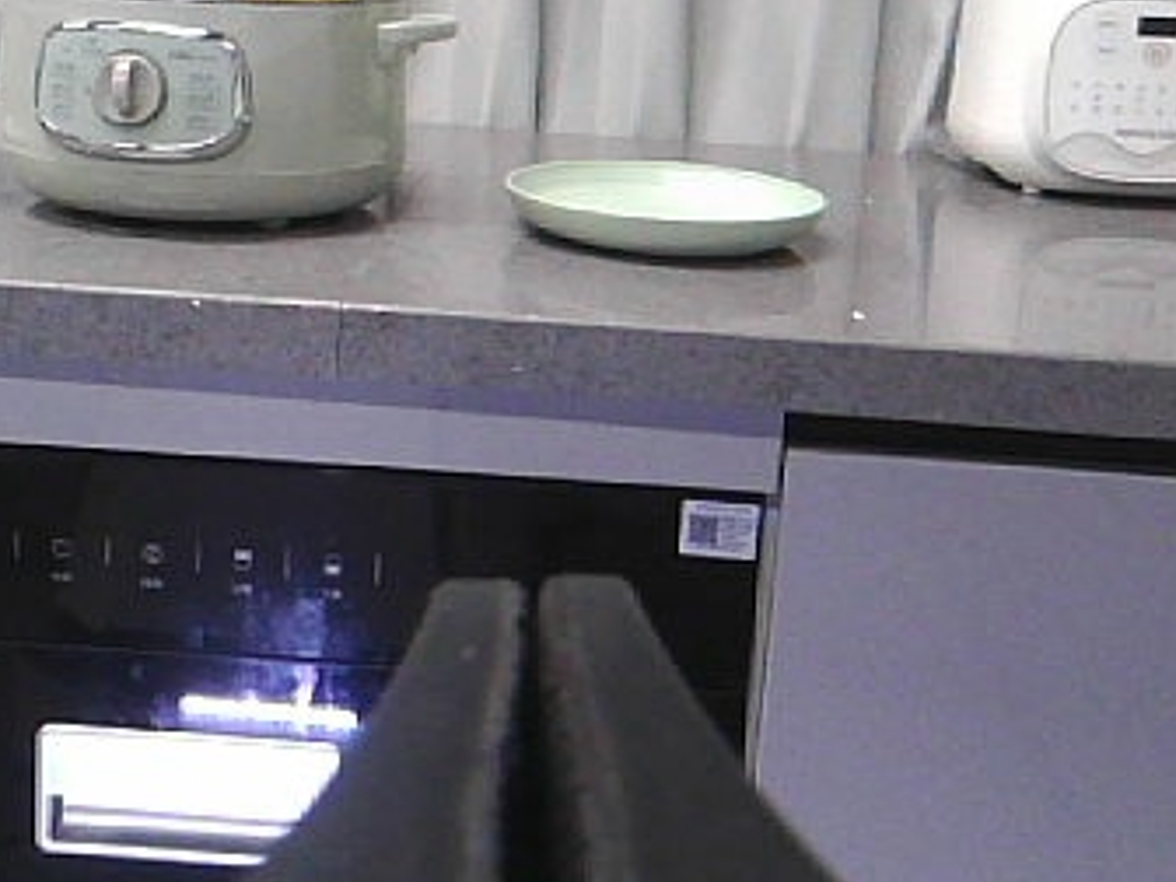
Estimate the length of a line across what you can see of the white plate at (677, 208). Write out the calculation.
Actual size ≈ 17.9 cm
Endpoints: (519, 208), (824, 208)
Apparent size = 824 - 519 = 305 px
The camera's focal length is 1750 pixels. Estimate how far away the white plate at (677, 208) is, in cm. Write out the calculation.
Depth = focal length · actual size / apparent size = 1750 · 17.9 / 305 = 102.7 cm
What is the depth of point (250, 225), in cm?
102.7
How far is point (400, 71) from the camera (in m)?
1.06
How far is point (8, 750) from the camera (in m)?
0.95
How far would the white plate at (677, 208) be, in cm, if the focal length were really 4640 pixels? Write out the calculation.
Depth = focal length · actual size / apparent size = 4640 · 17.9 / 305 = 272.3 cm
